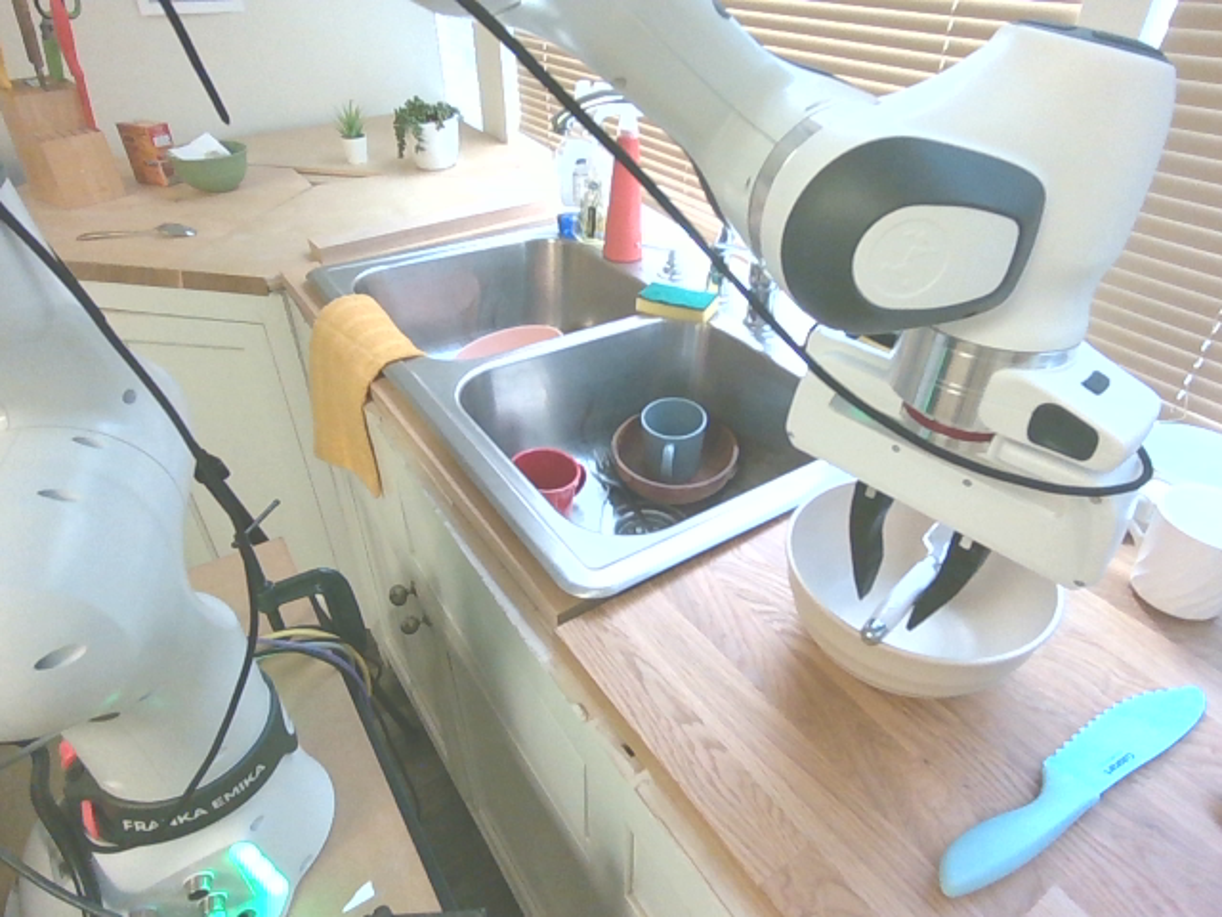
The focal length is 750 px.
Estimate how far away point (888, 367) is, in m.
0.437
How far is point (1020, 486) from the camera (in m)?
0.403
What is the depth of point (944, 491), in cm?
43.5
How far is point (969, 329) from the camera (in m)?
0.362
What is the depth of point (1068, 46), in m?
0.295
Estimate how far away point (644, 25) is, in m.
0.351
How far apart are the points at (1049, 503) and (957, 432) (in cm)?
5.8
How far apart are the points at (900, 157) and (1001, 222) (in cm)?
5.1
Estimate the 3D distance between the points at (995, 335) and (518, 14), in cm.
25.7
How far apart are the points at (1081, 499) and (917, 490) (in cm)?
8.8
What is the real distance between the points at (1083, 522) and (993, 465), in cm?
5.1
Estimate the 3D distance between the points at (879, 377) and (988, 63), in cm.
17.4
